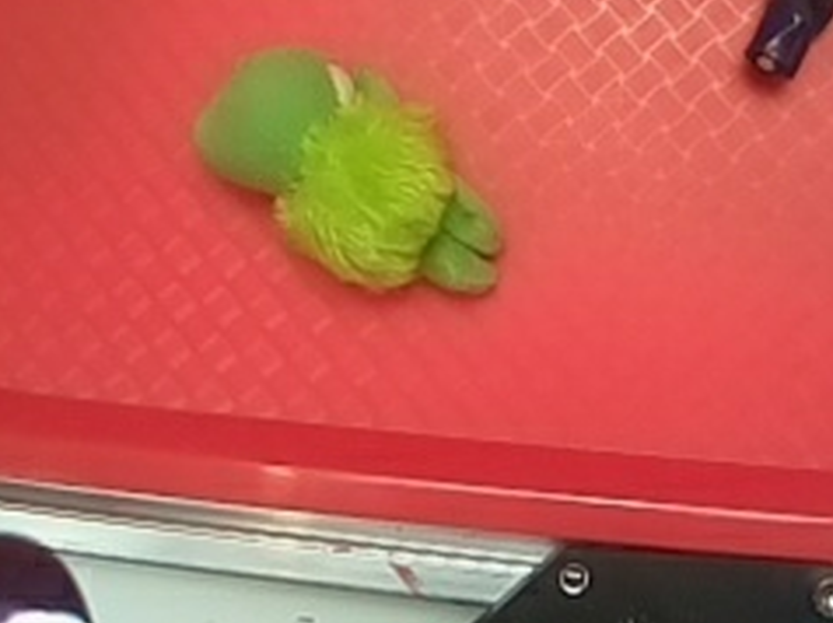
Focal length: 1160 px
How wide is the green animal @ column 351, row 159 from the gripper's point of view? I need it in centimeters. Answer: around 4.0cm
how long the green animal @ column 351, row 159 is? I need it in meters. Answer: around 0.076m
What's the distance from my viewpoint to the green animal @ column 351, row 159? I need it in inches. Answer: around 10.1in
